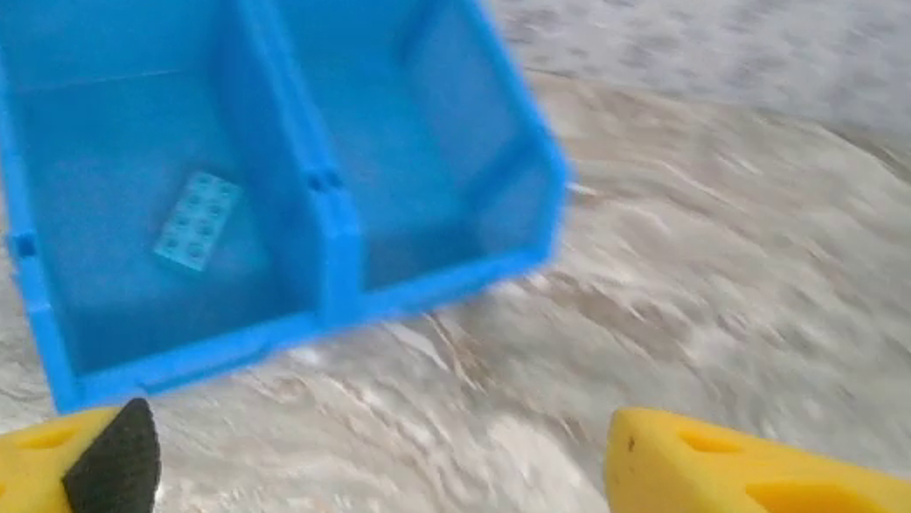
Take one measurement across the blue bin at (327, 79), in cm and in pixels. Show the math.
Actual size: about 29.8 cm
Edge pixels: (5, 188), (519, 79)
Size in pixels = sqrt((519 - 5)^2 + (188 - 79)^2) = 525 px
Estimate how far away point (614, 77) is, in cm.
63.2
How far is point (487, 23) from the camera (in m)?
0.450
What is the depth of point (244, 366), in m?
0.387
